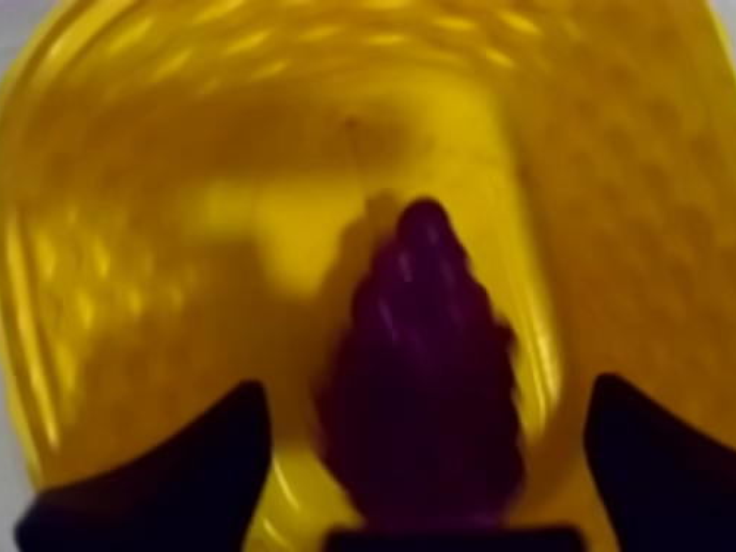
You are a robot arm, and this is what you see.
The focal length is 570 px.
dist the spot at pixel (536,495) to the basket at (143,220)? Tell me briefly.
My estimate is 189 millimeters.

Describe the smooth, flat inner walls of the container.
The walls are textured, not smooth.

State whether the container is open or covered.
The container is open at the top.

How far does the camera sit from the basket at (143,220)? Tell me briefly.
Its depth is about 191 millimeters.

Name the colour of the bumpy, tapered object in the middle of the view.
It is dark purple.

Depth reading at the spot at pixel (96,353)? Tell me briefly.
About 154 millimeters.

